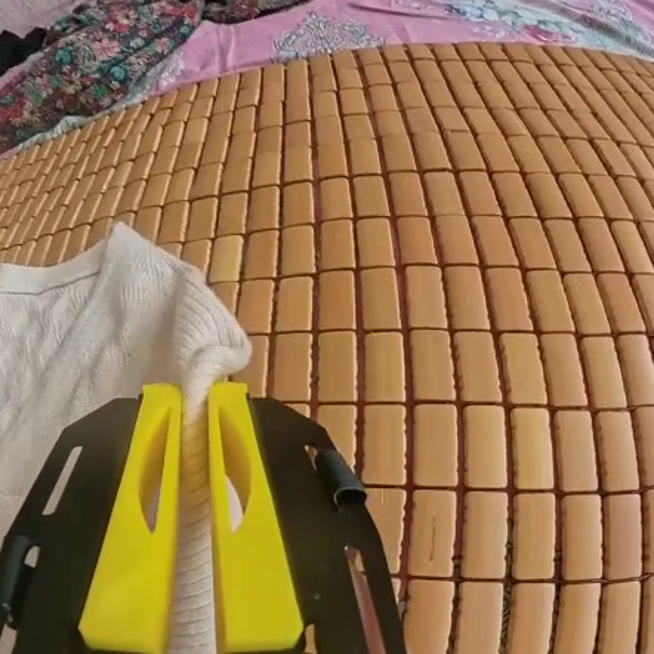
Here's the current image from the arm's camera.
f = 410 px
The camera sees point (117, 241) at a depth of 280 mm.
Point (500, 326) has a depth from the camera of 228 mm.
Seen from the camera, point (486, 441) lies at a depth of 198 mm.
The distance between the lens and point (520, 563) is 167 mm.
Measured from the camera, point (215, 76) is 425 mm away.
The distance from the camera to point (493, 62) is 362 mm.
